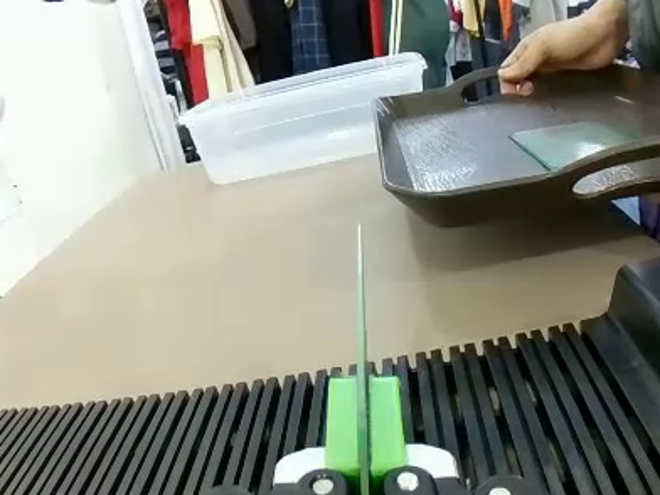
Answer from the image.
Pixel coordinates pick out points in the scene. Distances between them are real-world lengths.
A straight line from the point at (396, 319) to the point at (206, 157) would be 49.9 cm long.
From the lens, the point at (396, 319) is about 35.2 cm away.
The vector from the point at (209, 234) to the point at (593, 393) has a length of 44.3 cm.
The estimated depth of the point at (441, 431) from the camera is 22.6 cm.
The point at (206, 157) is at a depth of 77.9 cm.
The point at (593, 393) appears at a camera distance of 22.0 cm.
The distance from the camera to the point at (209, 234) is 59.6 cm.
